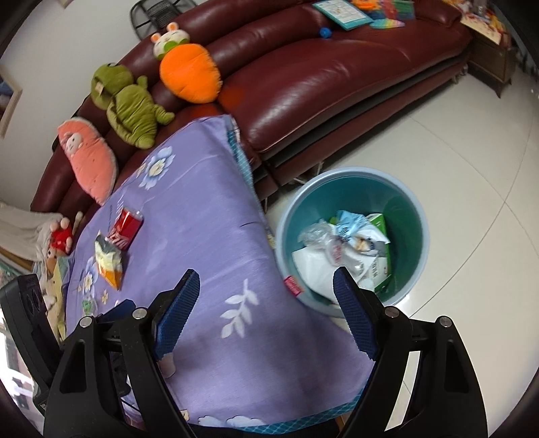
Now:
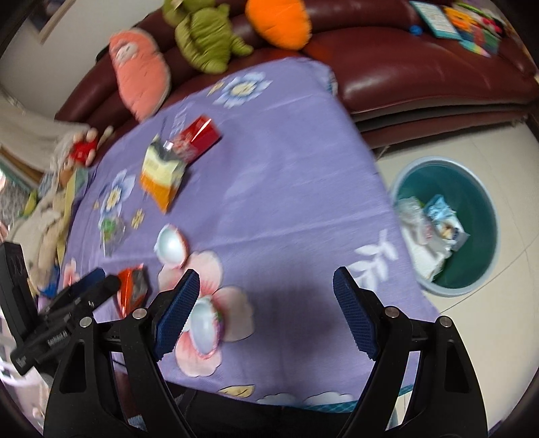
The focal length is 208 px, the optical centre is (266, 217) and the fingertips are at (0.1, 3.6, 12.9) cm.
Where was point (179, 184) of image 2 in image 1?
[121, 267]
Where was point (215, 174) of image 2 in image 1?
[141, 254]
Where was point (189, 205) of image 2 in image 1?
[130, 281]
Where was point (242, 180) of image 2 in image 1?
[154, 258]
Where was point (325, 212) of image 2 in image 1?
[202, 273]
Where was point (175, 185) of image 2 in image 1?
[118, 269]
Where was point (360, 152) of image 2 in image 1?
[230, 208]
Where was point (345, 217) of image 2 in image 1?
[216, 274]
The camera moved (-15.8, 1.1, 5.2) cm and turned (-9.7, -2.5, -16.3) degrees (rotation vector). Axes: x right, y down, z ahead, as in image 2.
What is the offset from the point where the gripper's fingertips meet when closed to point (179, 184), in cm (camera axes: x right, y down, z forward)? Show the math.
In image 1: (121, 267)
Lens distortion: too large to triangulate
Estimated depth: about 32.0 cm
Right of the camera: about -14.4 cm
Down from the camera: about -5.5 cm
Offset = (right, down, depth) - fingertips = (-14.4, -5.5, 32.0) - (0.1, 3.6, 12.9) = (-14.5, -9.1, 19.1) cm
Would the fingertips close on that exact spot? no
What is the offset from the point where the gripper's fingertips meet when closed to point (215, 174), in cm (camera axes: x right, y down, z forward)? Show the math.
In image 1: (141, 254)
Lens distortion: too large to triangulate
Estimated depth: about 32.1 cm
Right of the camera: about -8.1 cm
Down from the camera: about -6.9 cm
Offset = (right, down, depth) - fingertips = (-8.1, -6.9, 32.1) - (0.1, 3.6, 12.9) = (-8.2, -10.5, 19.2) cm
Would the fingertips close on that exact spot? no
